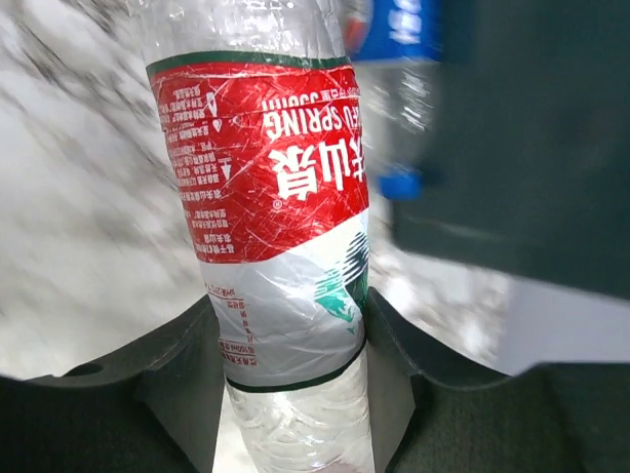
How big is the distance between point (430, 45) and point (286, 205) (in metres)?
0.228

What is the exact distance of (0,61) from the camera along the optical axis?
0.497 feet

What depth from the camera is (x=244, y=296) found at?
10.8 centimetres

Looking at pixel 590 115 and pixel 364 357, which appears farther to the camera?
pixel 590 115

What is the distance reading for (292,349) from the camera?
0.112m

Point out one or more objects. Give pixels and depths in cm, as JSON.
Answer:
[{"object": "red-labelled bottle", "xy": [271, 197], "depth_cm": 9.8}, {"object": "dark wall", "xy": [526, 146], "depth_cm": 26.6}]

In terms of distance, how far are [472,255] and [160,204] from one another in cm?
23.1

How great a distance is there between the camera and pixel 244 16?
9.0 cm

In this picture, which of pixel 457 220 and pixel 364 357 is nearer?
pixel 364 357

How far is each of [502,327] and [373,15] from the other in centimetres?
62.2

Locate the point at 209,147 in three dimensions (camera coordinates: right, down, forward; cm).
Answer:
(-2.5, -2.1, 9.4)

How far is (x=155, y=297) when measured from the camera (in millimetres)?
209

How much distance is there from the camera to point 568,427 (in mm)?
32

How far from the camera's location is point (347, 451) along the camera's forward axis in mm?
128

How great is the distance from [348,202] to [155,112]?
0.447 ft

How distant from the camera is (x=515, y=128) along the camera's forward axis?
268 millimetres

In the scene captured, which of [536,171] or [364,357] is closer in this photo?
[364,357]

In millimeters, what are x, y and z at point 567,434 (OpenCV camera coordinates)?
(20, 16, 32)
